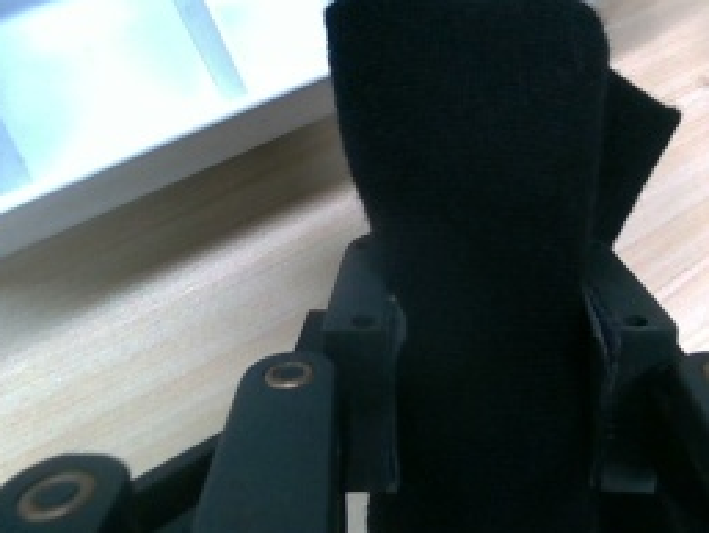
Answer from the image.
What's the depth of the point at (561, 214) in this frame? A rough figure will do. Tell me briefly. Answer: Around 8 cm.
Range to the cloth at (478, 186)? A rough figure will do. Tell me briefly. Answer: Roughly 7 cm.
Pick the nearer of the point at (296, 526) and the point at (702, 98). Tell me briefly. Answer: The point at (296, 526), by the look of it.
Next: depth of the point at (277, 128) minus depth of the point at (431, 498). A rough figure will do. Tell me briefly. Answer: About 8 cm.
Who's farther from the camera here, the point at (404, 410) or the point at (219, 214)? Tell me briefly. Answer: The point at (219, 214) lies farther out.
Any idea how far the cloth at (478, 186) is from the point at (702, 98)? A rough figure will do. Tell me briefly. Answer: Best guess: 21 cm.
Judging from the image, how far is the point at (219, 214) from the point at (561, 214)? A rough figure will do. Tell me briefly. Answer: ~14 cm
